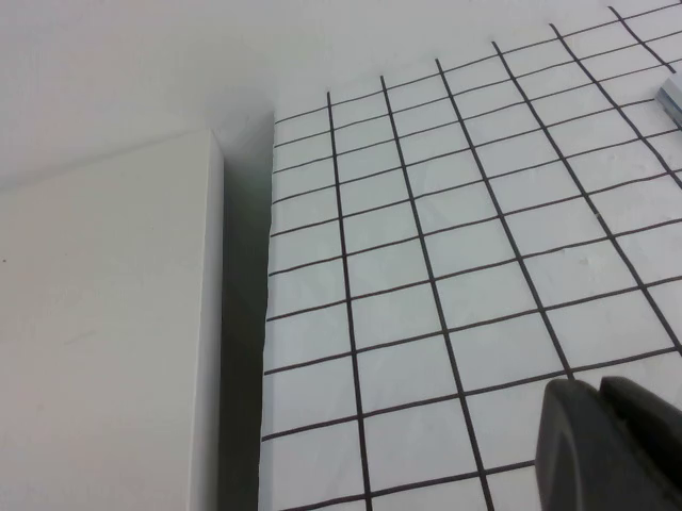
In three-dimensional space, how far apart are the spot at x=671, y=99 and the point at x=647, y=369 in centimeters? 22.5 cm
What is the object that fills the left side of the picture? A white box-like block
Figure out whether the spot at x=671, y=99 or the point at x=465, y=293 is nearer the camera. the point at x=465, y=293
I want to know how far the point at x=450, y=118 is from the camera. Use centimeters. 49.2 cm
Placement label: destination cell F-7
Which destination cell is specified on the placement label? The specified destination cell is F-7.
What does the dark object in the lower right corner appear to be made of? It appears to be made of black plastic or rubber.
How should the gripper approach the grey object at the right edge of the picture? The camera should first be moved to the right to bring the whole object into view before a grasp is attempted.
